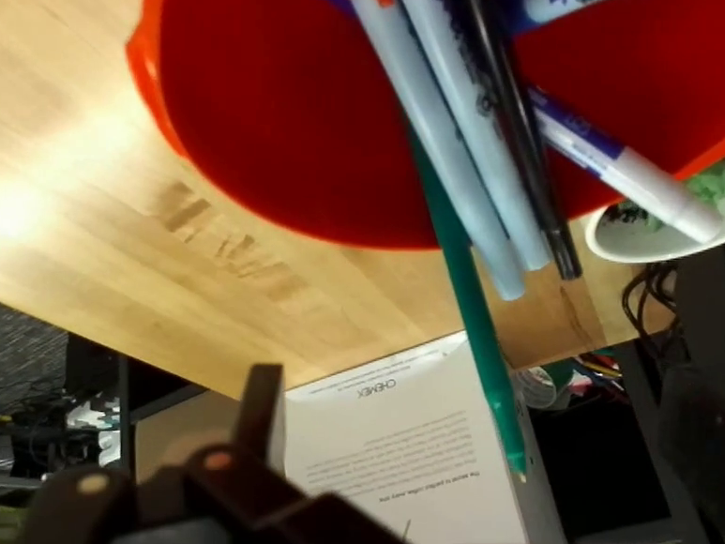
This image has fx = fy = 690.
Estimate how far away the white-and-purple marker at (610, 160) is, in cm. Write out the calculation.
Actual size ≈ 5.5 cm
Edge pixels: (534, 109), (717, 233)
Apparent size = √((717 − 534)² + (233 − 109)²) = 221 px
Depth = focal length × actual size ÷ apparent size = 690 × 5.5 ÷ 221 = 17.2 cm
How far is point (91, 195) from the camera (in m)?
0.280
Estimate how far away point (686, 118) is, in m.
0.164
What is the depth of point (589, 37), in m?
0.172
